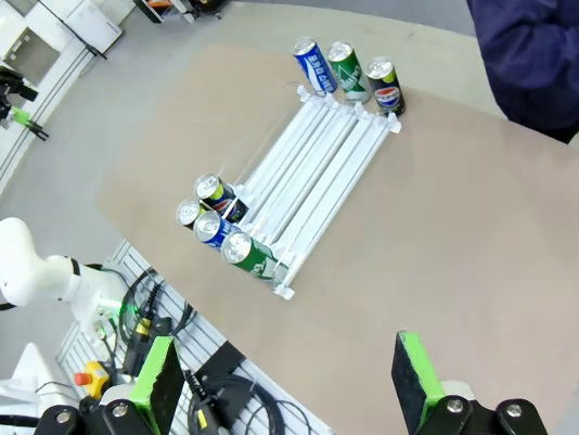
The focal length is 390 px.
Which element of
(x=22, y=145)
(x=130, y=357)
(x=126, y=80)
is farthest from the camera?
(x=22, y=145)

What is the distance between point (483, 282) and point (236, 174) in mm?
533

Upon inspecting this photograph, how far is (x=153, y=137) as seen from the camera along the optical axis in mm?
1033

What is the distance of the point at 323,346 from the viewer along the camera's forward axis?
0.607 meters

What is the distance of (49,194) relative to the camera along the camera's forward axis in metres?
3.056

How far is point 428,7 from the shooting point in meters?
1.981

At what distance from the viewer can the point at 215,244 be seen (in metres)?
0.629

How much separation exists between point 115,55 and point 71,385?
3460 mm

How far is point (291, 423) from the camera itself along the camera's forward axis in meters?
0.716

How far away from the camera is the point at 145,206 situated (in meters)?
0.929

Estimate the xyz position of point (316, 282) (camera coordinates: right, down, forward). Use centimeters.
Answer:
(4.4, 10.9, 65.8)

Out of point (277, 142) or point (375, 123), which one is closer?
point (375, 123)

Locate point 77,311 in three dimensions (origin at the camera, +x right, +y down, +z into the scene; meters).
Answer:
(-0.567, 0.250, 0.930)

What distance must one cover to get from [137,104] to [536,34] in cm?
294.6

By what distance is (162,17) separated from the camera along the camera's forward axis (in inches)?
130.98

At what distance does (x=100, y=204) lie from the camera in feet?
3.364

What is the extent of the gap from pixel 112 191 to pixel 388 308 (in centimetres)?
80.7

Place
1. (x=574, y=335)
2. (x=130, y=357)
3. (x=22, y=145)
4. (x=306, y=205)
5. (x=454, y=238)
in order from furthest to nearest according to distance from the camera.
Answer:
1. (x=22, y=145)
2. (x=130, y=357)
3. (x=306, y=205)
4. (x=454, y=238)
5. (x=574, y=335)

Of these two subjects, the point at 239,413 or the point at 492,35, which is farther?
the point at 239,413

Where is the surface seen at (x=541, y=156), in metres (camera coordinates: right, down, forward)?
(0.422, -0.103, 0.563)

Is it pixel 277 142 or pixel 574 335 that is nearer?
pixel 574 335

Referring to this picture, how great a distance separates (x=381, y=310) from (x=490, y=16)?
18.74 inches

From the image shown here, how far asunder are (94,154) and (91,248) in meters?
0.870
